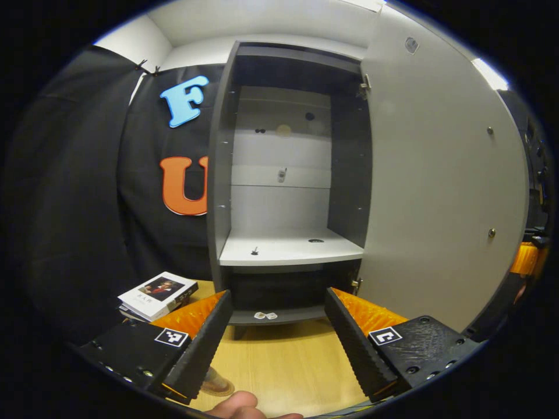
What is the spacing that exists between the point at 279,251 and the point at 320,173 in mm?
362

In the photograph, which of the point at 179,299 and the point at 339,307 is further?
the point at 179,299

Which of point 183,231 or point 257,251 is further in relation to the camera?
point 183,231

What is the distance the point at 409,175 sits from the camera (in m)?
0.278

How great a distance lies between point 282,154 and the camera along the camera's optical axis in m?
0.600

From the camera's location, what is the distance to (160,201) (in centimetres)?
71.6

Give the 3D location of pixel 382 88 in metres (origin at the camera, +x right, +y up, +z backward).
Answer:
(0.242, 0.328, -0.301)

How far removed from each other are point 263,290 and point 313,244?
0.776ft

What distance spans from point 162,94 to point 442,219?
3.934ft

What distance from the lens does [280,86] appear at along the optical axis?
539mm

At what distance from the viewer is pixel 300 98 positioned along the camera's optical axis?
573 millimetres

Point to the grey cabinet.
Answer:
(220, 175)

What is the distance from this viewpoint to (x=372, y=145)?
1.252 feet

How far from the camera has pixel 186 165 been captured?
28.52 inches

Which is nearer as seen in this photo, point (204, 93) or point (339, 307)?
point (339, 307)

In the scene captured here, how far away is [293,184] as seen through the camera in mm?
620

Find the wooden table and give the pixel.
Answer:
(285, 361)

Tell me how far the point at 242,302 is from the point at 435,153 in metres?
0.596

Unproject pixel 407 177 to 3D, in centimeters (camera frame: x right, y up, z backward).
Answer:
(23.9, 6.9, -28.4)
